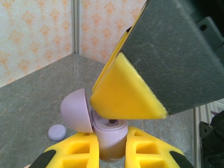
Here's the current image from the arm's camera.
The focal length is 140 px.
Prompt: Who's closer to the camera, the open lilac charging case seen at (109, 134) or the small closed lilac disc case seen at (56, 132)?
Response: open lilac charging case

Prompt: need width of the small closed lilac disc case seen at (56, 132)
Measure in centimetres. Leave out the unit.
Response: 4.9

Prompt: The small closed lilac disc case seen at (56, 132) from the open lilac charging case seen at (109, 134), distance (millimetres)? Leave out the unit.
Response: 364

